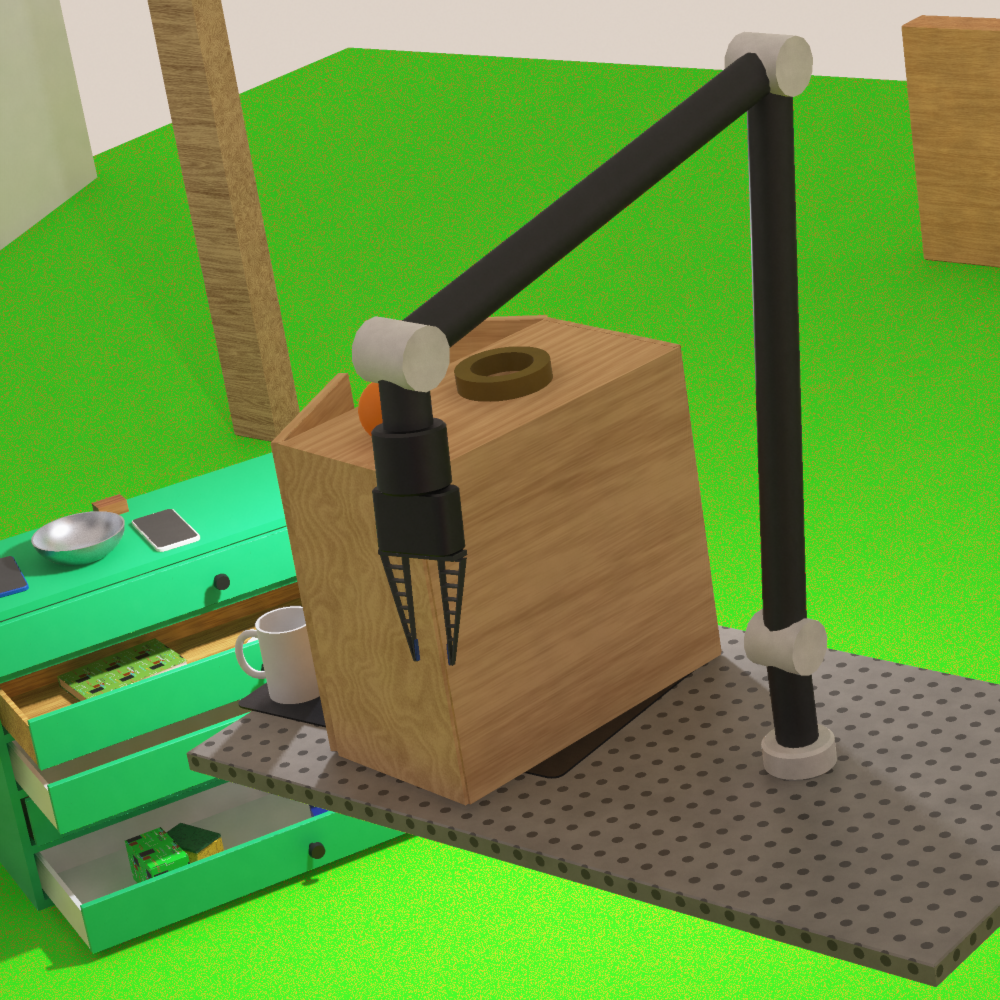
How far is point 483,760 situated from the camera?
3.306m

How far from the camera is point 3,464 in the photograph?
6.588 metres

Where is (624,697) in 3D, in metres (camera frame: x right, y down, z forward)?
(0.150, 0.238, 3.452)

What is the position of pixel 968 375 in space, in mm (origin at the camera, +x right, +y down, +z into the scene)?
(1013, -269, 6200)

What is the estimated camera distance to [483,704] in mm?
3288

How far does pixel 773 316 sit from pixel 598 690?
1.867 feet

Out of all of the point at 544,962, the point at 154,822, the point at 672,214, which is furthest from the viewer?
the point at 672,214

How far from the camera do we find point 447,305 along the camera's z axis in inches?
107.68

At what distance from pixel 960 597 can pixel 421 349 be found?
8.867ft

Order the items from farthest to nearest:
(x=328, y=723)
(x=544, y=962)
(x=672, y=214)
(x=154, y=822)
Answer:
(x=672, y=214) → (x=154, y=822) → (x=544, y=962) → (x=328, y=723)

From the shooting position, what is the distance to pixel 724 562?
5509 millimetres

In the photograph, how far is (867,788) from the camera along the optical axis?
320.7 centimetres

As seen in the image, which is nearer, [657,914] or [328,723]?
[328,723]

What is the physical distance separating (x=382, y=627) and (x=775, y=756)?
472 mm

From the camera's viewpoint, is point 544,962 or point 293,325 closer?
point 544,962

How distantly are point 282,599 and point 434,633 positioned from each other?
5.431ft

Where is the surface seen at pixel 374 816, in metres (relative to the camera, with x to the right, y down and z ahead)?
(-0.147, 0.370, 3.350)

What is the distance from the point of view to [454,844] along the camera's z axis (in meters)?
3.275

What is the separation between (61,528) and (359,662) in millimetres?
1450

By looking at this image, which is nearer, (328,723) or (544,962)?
(328,723)

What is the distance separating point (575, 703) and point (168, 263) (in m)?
4.623

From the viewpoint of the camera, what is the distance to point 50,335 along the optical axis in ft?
24.285

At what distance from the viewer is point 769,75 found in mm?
2988
